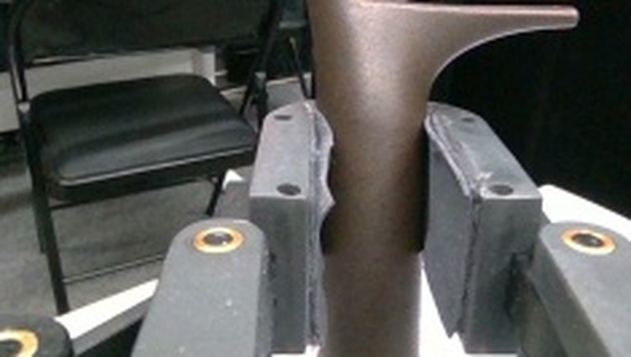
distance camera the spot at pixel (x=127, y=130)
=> 1104 mm
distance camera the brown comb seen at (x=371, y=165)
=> 100 mm
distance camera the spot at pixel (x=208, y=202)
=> 1673 mm
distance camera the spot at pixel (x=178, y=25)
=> 967 mm
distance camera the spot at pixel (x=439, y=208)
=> 94 mm
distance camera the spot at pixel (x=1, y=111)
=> 1438 mm
